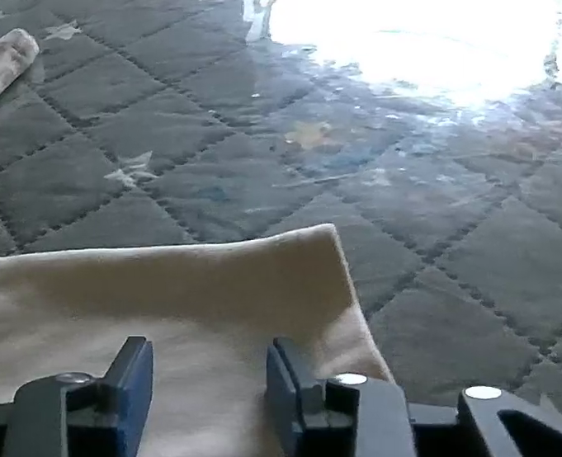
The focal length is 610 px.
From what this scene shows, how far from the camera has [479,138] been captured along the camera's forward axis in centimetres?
26.7

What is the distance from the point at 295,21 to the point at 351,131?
0.384 feet

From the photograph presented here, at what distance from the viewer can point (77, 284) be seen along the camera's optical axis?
0.192 m

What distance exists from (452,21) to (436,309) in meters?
0.225

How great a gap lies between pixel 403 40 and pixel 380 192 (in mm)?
135

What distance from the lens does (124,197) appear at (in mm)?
240

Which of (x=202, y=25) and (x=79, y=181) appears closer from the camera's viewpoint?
(x=79, y=181)

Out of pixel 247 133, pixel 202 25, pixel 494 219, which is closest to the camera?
pixel 494 219

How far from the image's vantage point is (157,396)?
0.164 meters

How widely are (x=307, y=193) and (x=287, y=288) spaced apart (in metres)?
0.065

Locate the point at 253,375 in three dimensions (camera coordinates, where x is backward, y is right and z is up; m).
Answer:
(-0.170, -0.007, -0.041)

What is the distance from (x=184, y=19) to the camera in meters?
0.361

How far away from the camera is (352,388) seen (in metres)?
0.107

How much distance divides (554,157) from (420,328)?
0.119 m

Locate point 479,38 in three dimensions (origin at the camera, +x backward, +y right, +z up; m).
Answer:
(-0.339, 0.120, 0.110)

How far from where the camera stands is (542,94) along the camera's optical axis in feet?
0.967

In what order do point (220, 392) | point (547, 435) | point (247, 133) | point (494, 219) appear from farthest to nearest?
point (247, 133) → point (494, 219) → point (220, 392) → point (547, 435)

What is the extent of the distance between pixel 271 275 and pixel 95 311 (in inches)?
2.23

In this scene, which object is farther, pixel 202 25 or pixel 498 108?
pixel 202 25

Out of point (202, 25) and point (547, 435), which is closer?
point (547, 435)

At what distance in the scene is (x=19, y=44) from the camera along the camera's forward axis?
1.035 ft

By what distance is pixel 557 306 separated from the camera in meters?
0.198

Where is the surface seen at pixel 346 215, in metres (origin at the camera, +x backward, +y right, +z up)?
(-0.232, 0.025, 0.005)
